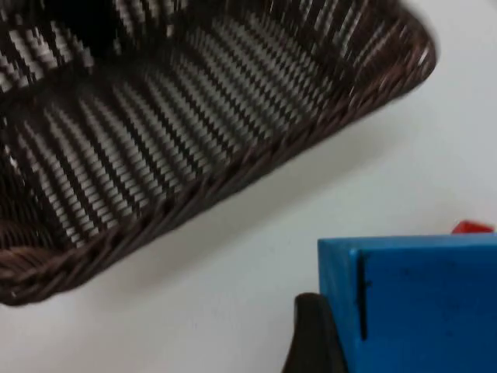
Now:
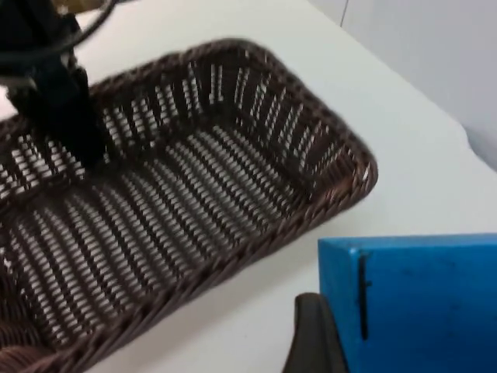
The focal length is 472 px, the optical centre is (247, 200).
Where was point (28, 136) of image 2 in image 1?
[27, 16]
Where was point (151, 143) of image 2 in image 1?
[169, 30]
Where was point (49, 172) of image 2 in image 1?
[55, 63]
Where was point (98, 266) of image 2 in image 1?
[113, 166]
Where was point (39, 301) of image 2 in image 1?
[51, 202]
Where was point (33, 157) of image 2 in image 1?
[36, 43]
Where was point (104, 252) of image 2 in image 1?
[119, 152]
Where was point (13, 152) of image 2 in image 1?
[12, 36]
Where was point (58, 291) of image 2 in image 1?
[71, 192]
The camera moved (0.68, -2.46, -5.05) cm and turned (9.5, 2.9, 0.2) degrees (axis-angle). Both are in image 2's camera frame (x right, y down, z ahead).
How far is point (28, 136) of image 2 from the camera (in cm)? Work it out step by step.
Match in image 1: (27, 16)
Lens distortion: small
Corrected for the turn = (27, 16) rotated by (-9.5, -2.9, -0.2) degrees = (8, 99)
Parallax in y = 99 - 136 = -37 px
Pixels from centre = 99 - 200 = -101 px
Depth = (focal length * move down - pixels from centre * move ahead) / parallax = (472 * (-2.46) - (-101) * (-5.05)) / (-37) = (-1161.12 - 510.05) / (-37) = -1671.17 / (-37) = 45.2 cm
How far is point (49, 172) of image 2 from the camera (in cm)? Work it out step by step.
Match in image 1: (55, 63)
Lens distortion: small
Corrected for the turn = (55, 63) rotated by (-9.5, -2.9, -0.2) degrees = (33, 143)
Parallax in y = 143 - 172 = -29 px
Pixels from centre = 143 - 200 = -57 px
Depth = (focal length * move down - pixels from centre * move ahead) / parallax = (472 * (-2.46) - (-57) * (-5.05)) / (-29) = (-1161.12 - 287.85) / (-29) = -1448.97 / (-29) = 50.0 cm
